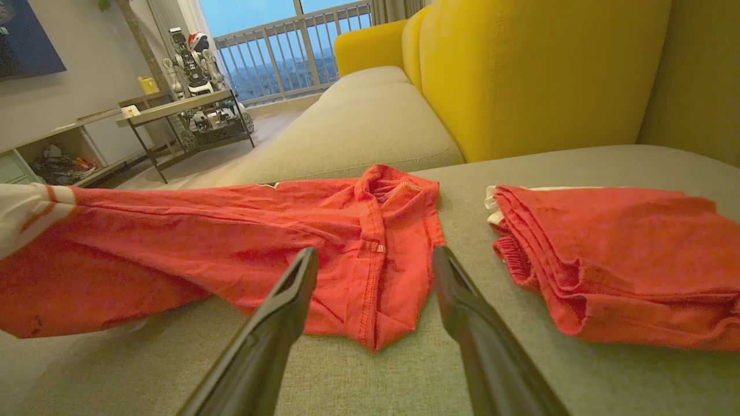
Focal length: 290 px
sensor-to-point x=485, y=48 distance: 0.493 metres
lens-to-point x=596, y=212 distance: 0.200 metres
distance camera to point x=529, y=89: 0.491 metres
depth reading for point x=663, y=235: 0.180 metres
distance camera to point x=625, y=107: 0.495 metres
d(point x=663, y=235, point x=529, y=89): 0.408 metres
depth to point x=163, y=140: 2.932 metres
